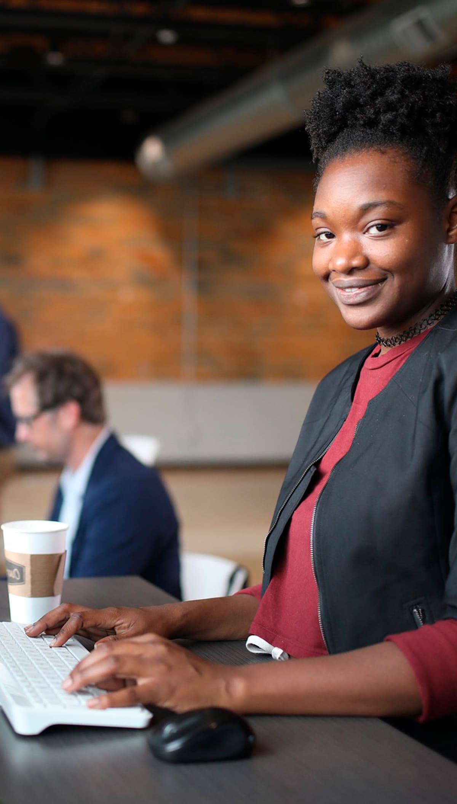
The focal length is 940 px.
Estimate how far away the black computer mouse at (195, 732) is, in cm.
85.7
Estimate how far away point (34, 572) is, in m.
1.400
